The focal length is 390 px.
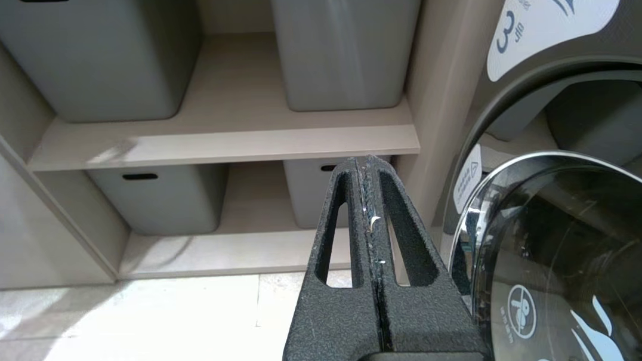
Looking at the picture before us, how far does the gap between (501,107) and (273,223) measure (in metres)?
0.769

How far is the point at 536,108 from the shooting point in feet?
1.091

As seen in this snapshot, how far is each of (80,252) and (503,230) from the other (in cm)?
86.8

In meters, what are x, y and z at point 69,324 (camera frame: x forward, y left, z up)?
(0.913, 0.602, -0.345)

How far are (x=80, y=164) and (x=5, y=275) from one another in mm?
468

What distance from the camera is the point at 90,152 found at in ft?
2.279

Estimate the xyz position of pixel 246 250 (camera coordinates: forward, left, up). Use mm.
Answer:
(1001, 195, -184)

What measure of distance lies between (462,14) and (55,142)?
72.4 centimetres

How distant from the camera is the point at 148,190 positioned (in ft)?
2.878

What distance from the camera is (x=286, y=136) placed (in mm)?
710

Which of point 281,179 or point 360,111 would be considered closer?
point 360,111

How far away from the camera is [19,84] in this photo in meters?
0.675

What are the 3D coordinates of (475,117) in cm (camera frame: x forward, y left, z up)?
(43.1, -17.7, 7.1)

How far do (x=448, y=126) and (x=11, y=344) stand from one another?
106.7 cm

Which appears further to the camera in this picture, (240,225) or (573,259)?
(240,225)

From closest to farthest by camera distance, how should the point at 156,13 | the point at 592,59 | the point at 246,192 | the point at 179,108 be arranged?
the point at 592,59, the point at 156,13, the point at 179,108, the point at 246,192

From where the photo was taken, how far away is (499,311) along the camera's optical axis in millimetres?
404

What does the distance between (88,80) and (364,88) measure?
1.600 ft

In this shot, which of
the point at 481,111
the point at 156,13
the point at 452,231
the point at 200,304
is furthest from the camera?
the point at 200,304

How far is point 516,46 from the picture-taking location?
1.093 feet

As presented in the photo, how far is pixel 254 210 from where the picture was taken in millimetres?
1083

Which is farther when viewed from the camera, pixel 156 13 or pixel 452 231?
pixel 156 13

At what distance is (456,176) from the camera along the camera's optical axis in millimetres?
487
